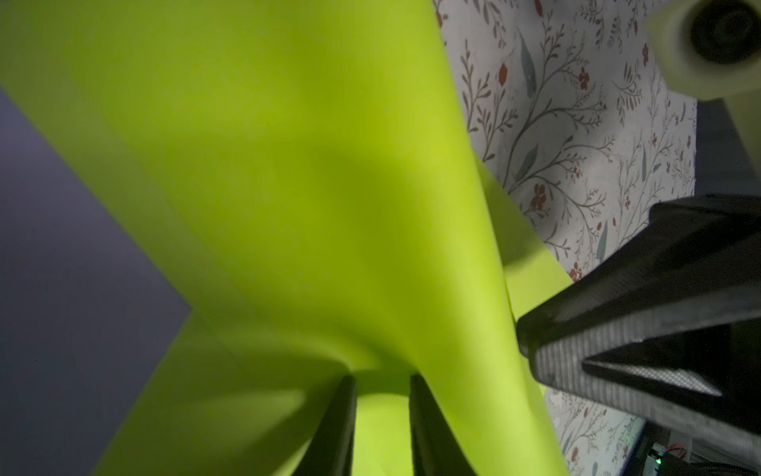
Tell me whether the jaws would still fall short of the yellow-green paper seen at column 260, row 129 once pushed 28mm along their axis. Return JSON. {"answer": false}
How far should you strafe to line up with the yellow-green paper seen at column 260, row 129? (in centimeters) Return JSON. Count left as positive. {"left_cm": 3.1}
